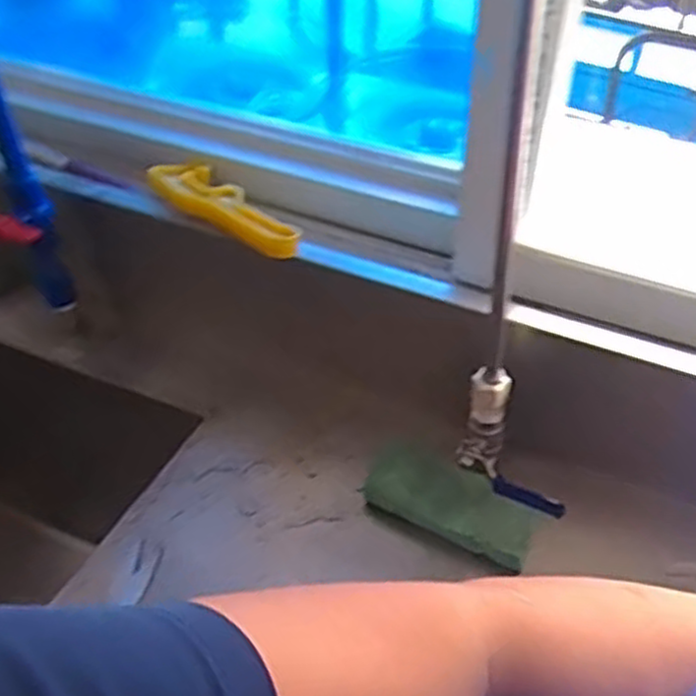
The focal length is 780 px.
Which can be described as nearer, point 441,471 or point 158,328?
point 441,471

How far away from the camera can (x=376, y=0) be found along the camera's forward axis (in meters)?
1.002

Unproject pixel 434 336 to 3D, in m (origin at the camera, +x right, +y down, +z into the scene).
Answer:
(0.082, -0.011, 0.741)

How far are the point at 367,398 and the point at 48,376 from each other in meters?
0.353

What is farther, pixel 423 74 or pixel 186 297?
pixel 423 74

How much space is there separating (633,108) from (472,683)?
2.499 meters

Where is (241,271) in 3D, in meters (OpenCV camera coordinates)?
(-0.102, -0.074, 0.763)

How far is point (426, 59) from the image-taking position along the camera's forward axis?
1.169 metres

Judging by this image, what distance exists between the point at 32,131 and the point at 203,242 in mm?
239

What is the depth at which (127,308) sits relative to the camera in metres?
0.829

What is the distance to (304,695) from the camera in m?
0.272

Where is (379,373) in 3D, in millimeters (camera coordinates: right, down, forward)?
(31, 25, 775)

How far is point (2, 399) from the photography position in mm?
957

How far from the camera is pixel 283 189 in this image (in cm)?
77.2

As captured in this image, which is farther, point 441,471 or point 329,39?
point 329,39

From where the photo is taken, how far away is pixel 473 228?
65.9 cm

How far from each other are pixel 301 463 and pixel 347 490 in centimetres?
5.2

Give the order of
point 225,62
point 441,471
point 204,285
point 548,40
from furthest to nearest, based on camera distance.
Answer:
point 225,62 > point 204,285 > point 441,471 > point 548,40

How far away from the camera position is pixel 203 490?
0.692m

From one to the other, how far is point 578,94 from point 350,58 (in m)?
1.191

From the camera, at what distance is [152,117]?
2.662 ft

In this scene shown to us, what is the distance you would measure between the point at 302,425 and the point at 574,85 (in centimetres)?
151.5

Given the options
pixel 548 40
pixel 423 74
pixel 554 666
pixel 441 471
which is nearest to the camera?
pixel 554 666
